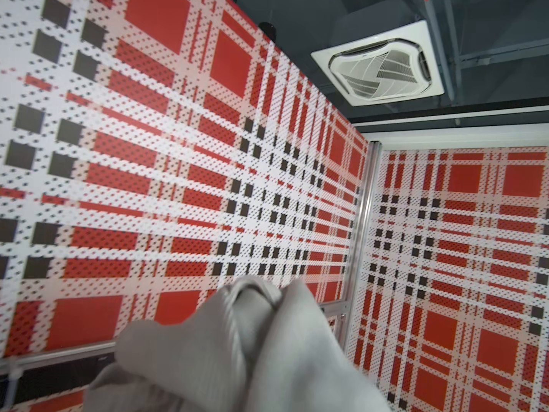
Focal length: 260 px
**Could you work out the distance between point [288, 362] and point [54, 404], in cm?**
Approx. 38.4 cm.

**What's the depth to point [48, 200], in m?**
Approx. 0.274 m.

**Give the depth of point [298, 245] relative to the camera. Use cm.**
Approx. 60.2 cm.

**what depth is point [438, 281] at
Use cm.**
Approx. 66.6 cm.

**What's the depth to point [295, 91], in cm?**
Approx. 53.1 cm.

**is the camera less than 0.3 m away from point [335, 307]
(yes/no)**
No.

